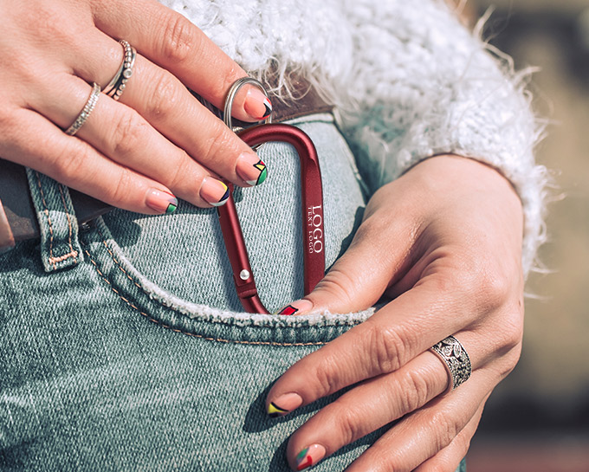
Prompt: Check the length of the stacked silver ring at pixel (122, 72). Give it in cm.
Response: Probably 1.8 centimetres.

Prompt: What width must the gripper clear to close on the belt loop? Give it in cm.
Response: I'd estimate 1.2 centimetres.

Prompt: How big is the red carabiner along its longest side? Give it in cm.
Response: Roughly 7.2 centimetres.

